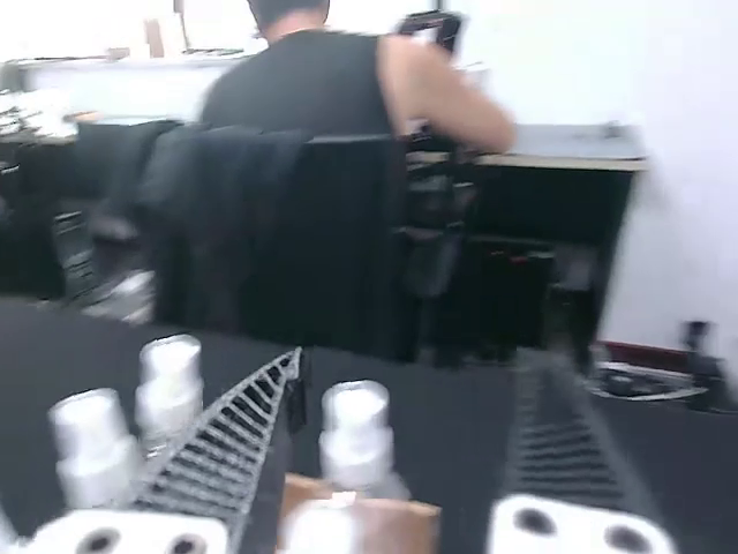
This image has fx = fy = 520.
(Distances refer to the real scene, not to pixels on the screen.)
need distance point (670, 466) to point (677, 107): 1.16 meters
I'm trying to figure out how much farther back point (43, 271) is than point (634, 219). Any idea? 0.54 meters
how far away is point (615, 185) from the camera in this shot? 1.31 meters
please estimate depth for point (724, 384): 1.27 meters
